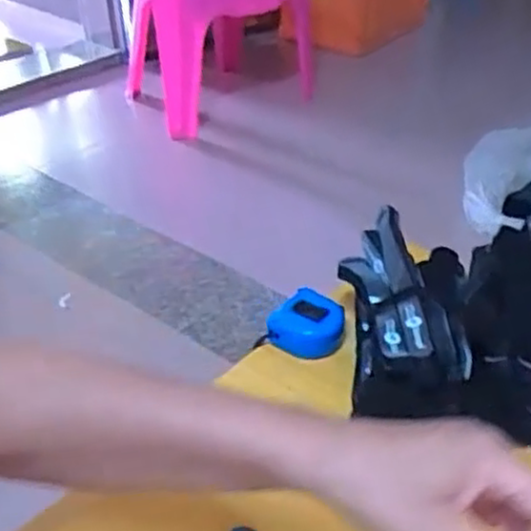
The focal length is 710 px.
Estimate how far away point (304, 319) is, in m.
0.69
